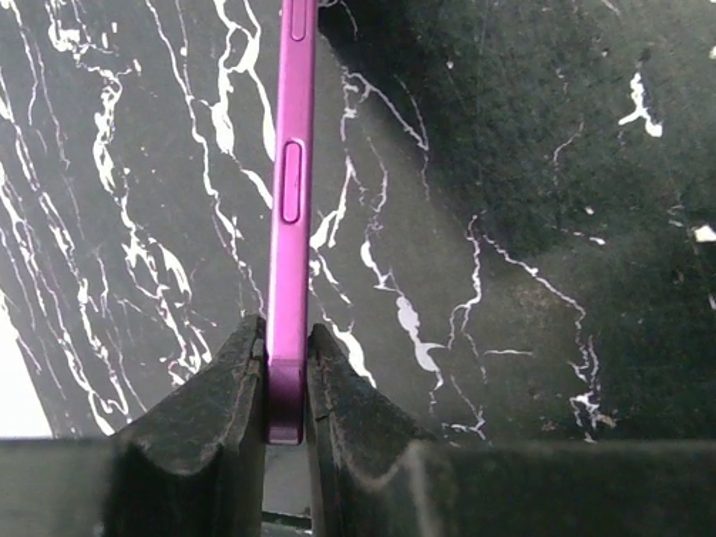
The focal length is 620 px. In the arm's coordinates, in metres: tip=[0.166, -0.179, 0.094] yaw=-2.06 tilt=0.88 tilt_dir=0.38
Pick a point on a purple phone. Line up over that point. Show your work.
Purple phone: pixel (289, 171)
Where the gripper would land: (445, 256)
Error right in the picture ≈ 0.010 m, ignoring height (the point only appears left of the landing spot because of the viewpoint)
Error up in the picture ≈ 0.043 m
Picture right, in the arm's axes = (cos(yaw), sin(yaw)) = (cos(-2.06), sin(-2.06)) = (-0.470, -0.883)
Picture up, in the arm's axes = (-sin(yaw), cos(yaw)) = (0.883, -0.470)
Move = error right · picture right + error up · picture up = 0.010 · (-0.470, -0.883) + 0.043 · (0.883, -0.470) = (0.033, -0.029) m
Target = tip + move = (0.166, -0.179) + (0.033, -0.029) = (0.199, -0.208) m
Distance to move = √(0.033² + (-0.029)²) = 0.044 m
Lined up before the move (within 0.02 m)? 0.044 ≥ 0.02, so no
